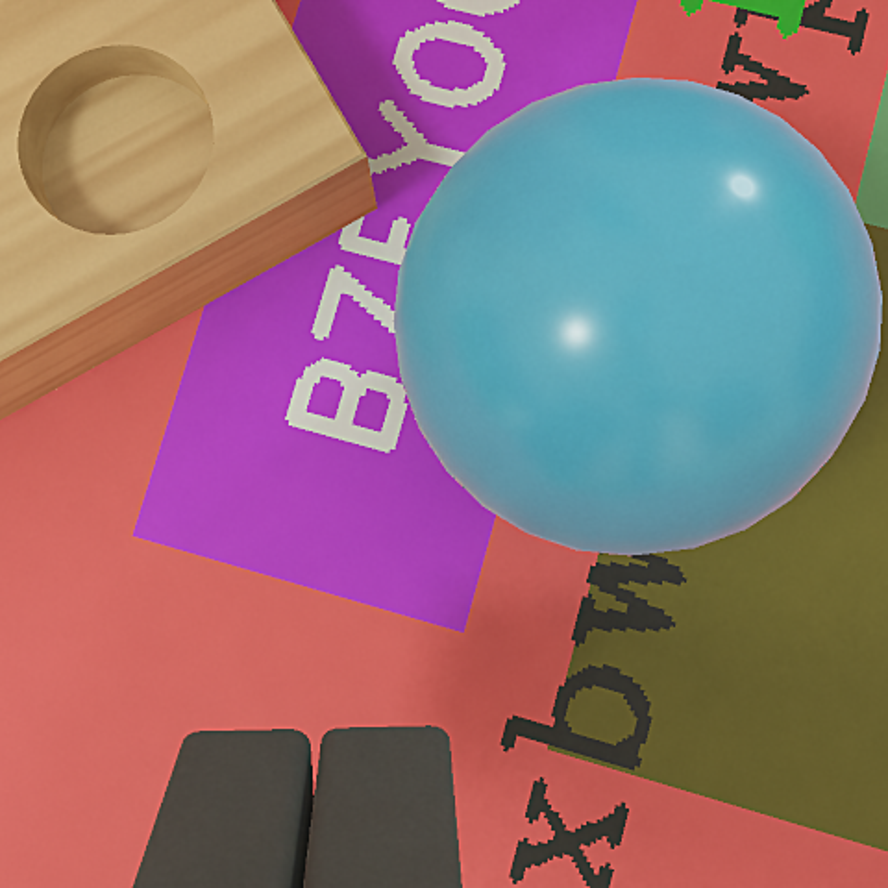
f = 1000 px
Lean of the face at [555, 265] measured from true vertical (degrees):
67
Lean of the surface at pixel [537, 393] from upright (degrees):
53
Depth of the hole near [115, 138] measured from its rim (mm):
8
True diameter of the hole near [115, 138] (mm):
27
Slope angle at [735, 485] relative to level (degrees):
52
